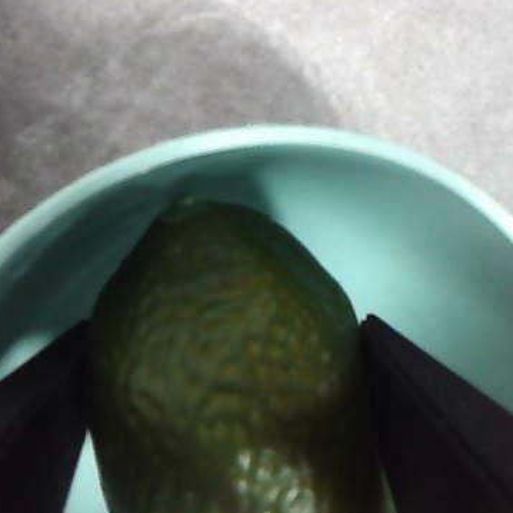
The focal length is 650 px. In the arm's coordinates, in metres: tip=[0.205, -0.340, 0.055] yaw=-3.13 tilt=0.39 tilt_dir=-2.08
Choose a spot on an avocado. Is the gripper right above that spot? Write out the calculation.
Avocado: at (227, 372)
Spot straight below the gripper: (234, 336)
Error right in the image ~ -0.008 m
Error up in the image ~ 0.004 m
Image right, in the arm's axes = (cos(yaw), sin(yaw)) = (cos(-3.13), sin(-3.13)) = (-1.000, -0.012)
Image up, in the arm's axes = (-sin(yaw), cos(yaw)) = (0.012, -1.000)
Move = error right * image right + error up * image up = -0.008 * (-1.000, -0.012) + 0.004 * (0.012, -1.000) = (0.008, -0.004) m
Goal = tip + move = (0.205, -0.340) + (0.008, -0.004) = (0.213, -0.344) m
Length of the move = sqrt(0.008**2 + (-0.004)**2) = 0.009 m
Lined up (within 0.02 m)? 0.009 < 0.02, so yes
